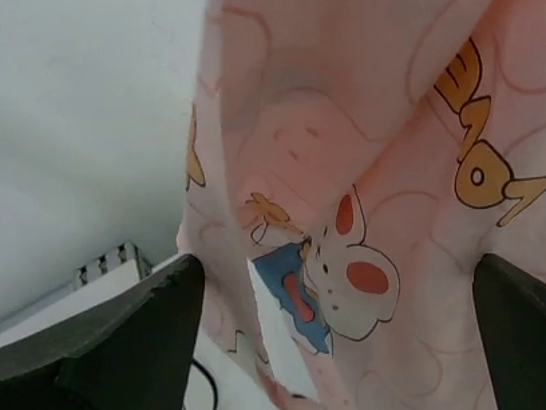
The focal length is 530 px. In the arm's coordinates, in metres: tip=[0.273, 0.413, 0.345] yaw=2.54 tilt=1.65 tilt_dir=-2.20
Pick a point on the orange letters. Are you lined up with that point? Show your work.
Orange letters: at (469, 190)
Spot straight below the gripper: (365, 321)
Gap right in the image ≈ 0.040 m
Gap up in the image ≈ 0.006 m
Image right, in the arm's axes = (cos(yaw), sin(yaw)) = (cos(2.54), sin(2.54)) = (-0.824, 0.566)
Image up, in the arm's axes = (-sin(yaw), cos(yaw)) = (-0.566, -0.824)
Move = gap right × image right + gap up × image up = 0.040 × (-0.824, 0.566) + 0.006 × (-0.566, -0.824) = (-0.036, 0.018) m
Goal = tip + move = (0.273, 0.413) + (-0.036, 0.018) = (0.237, 0.431) m
Length of the move = √((-0.036)² + 0.018²) = 0.040 m
Lined up (within 0.02 m)? 0.040 ≥ 0.02, so no
